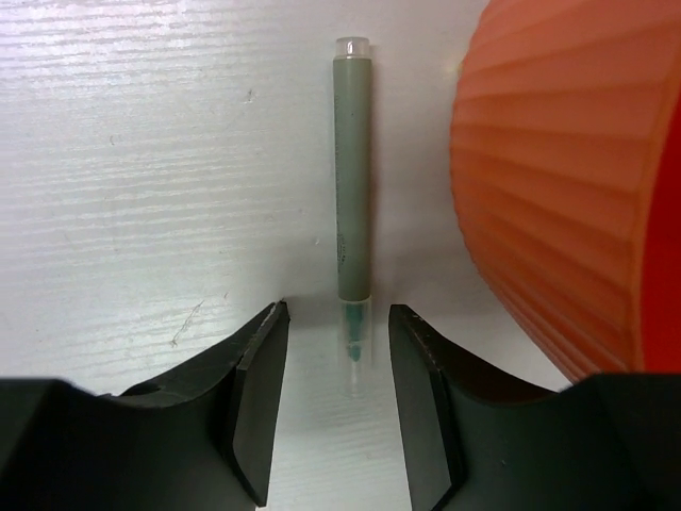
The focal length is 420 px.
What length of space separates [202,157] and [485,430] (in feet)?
0.37

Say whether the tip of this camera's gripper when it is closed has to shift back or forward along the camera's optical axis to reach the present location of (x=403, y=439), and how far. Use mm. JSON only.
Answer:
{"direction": "back", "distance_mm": 29}

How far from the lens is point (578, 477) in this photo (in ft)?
0.12

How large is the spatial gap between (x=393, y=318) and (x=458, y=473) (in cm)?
7.4

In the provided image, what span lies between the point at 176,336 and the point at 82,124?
7.6 centimetres

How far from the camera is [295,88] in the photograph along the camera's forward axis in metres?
0.13

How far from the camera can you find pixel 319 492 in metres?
0.18

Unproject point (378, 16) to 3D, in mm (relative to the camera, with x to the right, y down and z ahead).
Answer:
(12, -70, 122)

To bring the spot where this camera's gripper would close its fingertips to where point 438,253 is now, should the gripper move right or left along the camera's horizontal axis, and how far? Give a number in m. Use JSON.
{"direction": "right", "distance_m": 0.036}

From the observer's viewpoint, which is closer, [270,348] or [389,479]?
[270,348]

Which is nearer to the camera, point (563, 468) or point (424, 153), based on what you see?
point (563, 468)

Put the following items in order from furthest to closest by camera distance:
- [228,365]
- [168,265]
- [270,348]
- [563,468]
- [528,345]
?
[528,345] → [168,265] → [270,348] → [228,365] → [563,468]

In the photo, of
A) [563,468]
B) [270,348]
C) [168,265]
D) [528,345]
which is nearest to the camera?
[563,468]

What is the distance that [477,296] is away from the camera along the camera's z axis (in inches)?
6.06

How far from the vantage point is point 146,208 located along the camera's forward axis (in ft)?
0.44

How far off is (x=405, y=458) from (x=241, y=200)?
9.2cm

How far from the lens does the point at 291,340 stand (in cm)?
15.4

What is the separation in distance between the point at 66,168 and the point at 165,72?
0.04 metres

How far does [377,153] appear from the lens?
0.14m

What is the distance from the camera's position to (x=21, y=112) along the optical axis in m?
0.12

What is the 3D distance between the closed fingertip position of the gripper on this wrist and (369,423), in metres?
0.05

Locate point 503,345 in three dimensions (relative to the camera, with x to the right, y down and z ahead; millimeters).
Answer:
(65, 35, 162)

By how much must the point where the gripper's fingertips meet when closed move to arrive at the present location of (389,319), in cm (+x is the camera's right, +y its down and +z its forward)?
(1.9, 0.3, 0.2)

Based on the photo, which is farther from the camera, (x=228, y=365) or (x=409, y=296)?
(x=409, y=296)

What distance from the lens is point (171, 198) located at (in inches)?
5.28

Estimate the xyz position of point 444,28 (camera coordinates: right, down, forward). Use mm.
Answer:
(32, -68, 124)

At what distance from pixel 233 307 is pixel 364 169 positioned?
0.07 m
